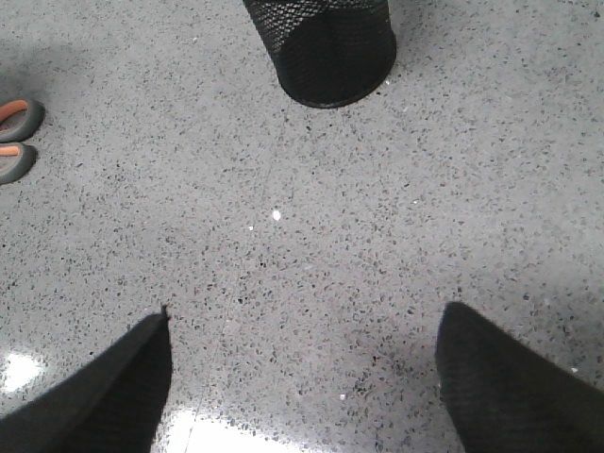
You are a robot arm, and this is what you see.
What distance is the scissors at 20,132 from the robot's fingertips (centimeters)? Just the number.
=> 35.3
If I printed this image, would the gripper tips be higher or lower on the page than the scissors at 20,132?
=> lower
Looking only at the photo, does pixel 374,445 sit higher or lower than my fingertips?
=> lower
